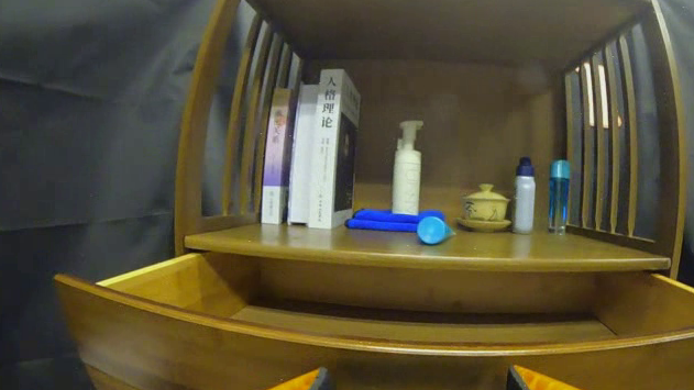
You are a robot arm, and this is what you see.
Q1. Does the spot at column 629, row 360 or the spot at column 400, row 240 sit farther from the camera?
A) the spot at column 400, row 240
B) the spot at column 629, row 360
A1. A)

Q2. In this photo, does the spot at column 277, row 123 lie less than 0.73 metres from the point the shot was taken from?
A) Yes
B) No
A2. A)

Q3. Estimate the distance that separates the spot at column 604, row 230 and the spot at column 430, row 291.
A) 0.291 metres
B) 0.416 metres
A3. A)

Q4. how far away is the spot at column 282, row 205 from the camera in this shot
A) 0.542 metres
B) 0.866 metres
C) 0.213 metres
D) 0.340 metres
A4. A)

